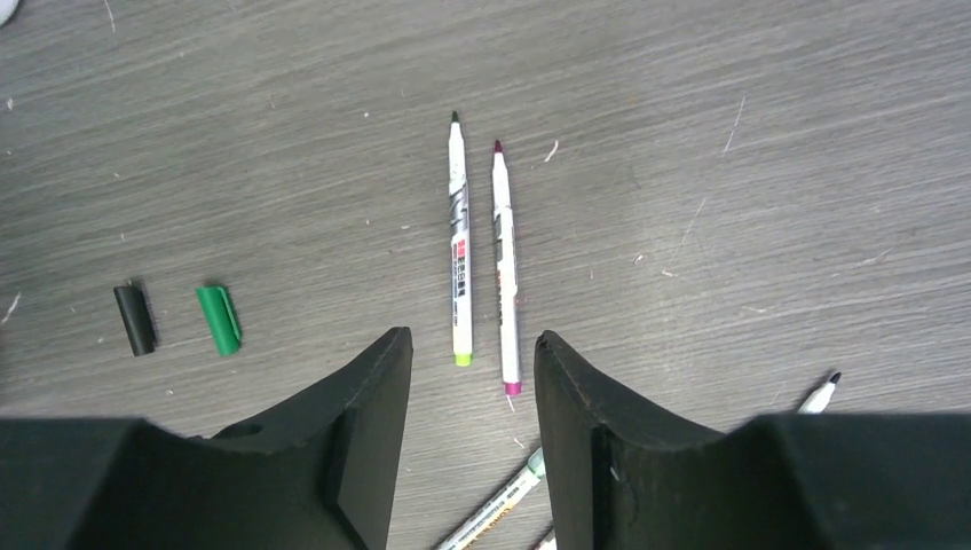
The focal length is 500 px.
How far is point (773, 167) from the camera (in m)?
0.251
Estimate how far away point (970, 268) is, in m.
0.247
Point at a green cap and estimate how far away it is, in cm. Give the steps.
Pixel: (213, 297)
Edge pixels: (209, 286), (233, 352)
Span in pixels = √((233 − 209)² + (352 − 286)²) = 70 px
True span ≈ 4.0 cm
Depth = focal length × true span ÷ span in pixels = 500 × 4.0 ÷ 70 = 28.6 cm
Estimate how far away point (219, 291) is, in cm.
28.3
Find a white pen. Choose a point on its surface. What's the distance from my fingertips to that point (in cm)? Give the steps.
Where the fingertips would meet: at (469, 341), depth ≈ 14.9 cm
White pen: at (456, 143), depth ≈ 25.9 cm
Forward = object depth − fingertip depth = 25.9 − 14.9 = 11.0 cm
Right of the fingertips ≈ -0.9 cm
Down from the fingertips ≈ -9.0 cm
Distance = √(forward² + right² + down²) = √(11.0² + (-0.9)² + (-9.0)²) = 14.2 cm
